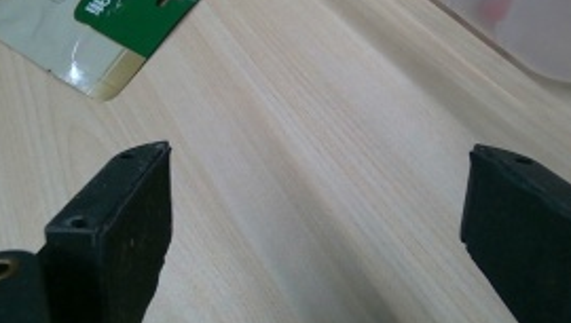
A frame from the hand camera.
Q: which of the spot at [531, 138] and the spot at [43, 3] does the camera see from farther away
A) the spot at [531, 138] B) the spot at [43, 3]
A: B
Q: Work out how far the spot at [233, 302] is from the camera's viewpoint.
A) 6cm B) 15cm C) 4cm D) 9cm
A: B
Q: If you stretched a string from the spot at [45, 269] straight to the spot at [216, 260], how long would it be?
A) 18cm B) 9cm C) 5cm
A: B
Q: Not the pixel distance, the real one: how far is the spot at [43, 3] from the spot at [233, 302]?
A) 45cm B) 12cm C) 19cm D) 29cm
A: C
Q: Is the separation between the spot at [328, 159] and the camera under 36cm?
A) Yes B) No
A: A
Q: Find the distance between the spot at [216, 260] and the camera.
A) 9cm B) 5cm C) 15cm D) 3cm
A: C
